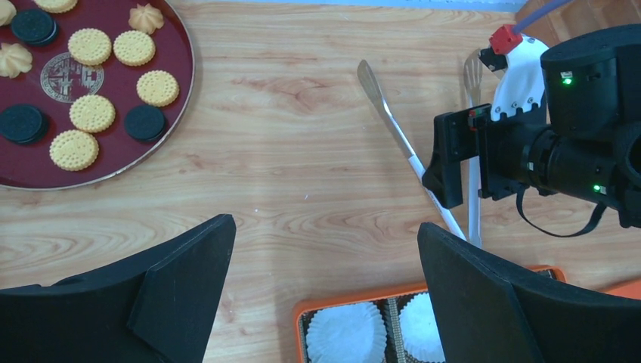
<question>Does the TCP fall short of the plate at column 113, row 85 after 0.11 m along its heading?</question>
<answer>yes</answer>
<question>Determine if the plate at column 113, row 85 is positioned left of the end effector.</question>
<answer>yes</answer>
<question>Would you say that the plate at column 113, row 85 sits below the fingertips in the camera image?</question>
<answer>no</answer>
